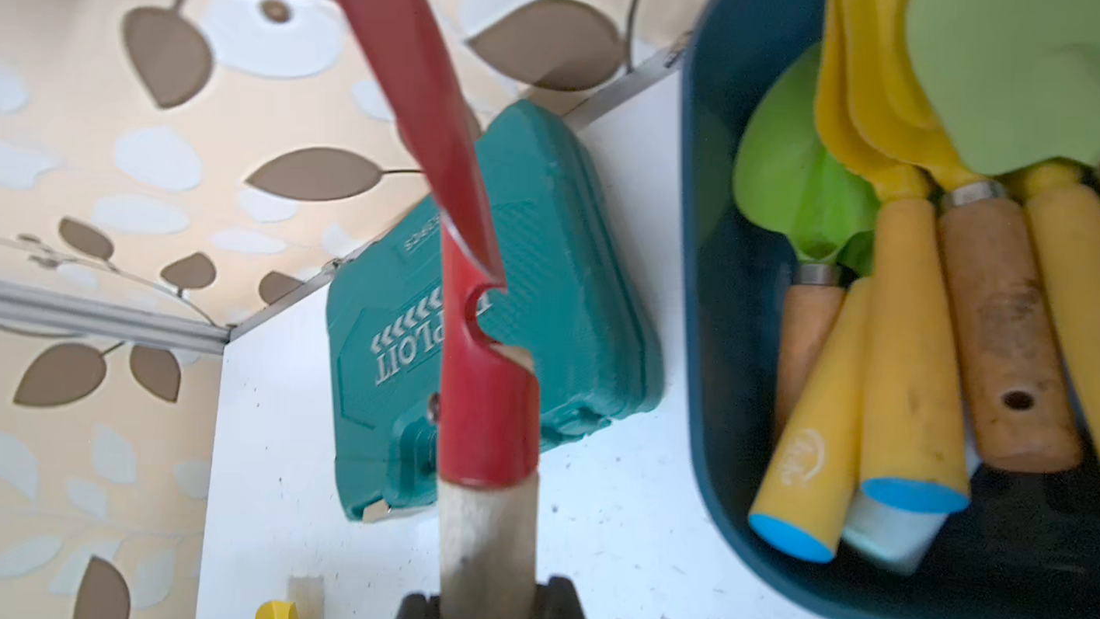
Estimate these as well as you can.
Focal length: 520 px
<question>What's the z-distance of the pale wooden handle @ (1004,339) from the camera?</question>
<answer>Roughly 15.7 centimeters from the viewpoint.</answer>
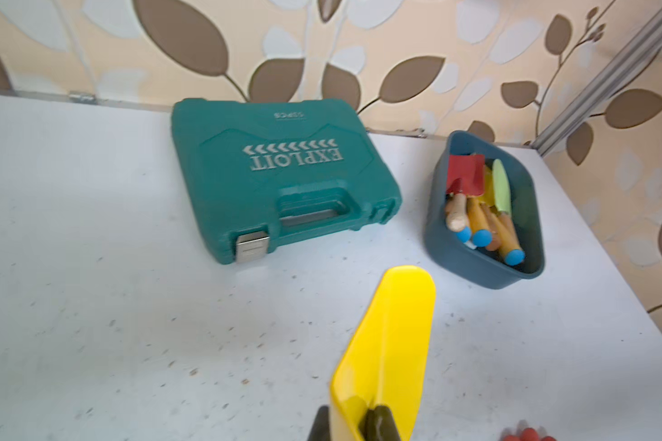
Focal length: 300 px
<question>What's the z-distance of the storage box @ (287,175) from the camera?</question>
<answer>Roughly 34.7 centimeters from the viewpoint.</answer>
